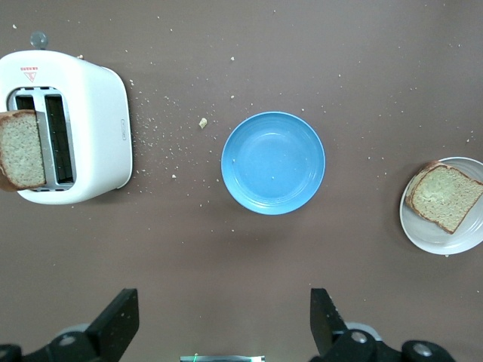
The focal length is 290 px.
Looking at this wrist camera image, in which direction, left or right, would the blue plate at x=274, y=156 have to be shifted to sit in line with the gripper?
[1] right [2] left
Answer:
[2]
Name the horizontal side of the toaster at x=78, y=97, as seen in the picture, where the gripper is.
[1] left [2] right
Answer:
[2]
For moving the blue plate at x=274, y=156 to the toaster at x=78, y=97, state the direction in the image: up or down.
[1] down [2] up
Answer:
[2]
